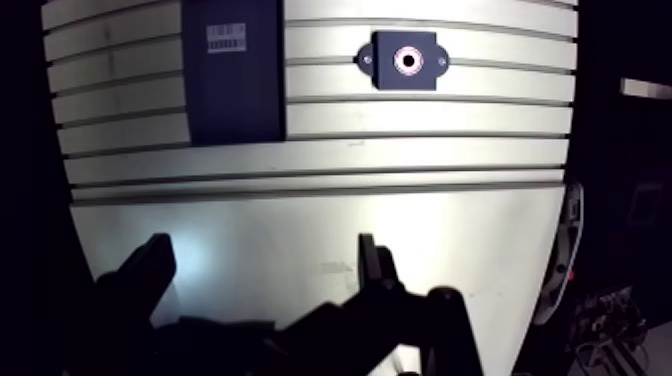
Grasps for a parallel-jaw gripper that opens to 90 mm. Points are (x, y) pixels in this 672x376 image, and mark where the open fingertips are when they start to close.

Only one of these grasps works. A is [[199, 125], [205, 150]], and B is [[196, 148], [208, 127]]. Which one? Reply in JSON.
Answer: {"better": "B", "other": "finger_hits_object"}

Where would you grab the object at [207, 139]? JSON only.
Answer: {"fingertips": [[186, 127], [210, 124]]}

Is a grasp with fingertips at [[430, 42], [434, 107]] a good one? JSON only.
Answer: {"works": false, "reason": "finger_hits_object"}

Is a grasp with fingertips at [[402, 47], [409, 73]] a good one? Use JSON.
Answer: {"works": false, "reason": "too_narrow"}

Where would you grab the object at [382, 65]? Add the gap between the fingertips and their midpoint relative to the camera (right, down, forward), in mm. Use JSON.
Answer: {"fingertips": [[404, 25], [405, 94]], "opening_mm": 90, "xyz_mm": [93, -175, 458]}

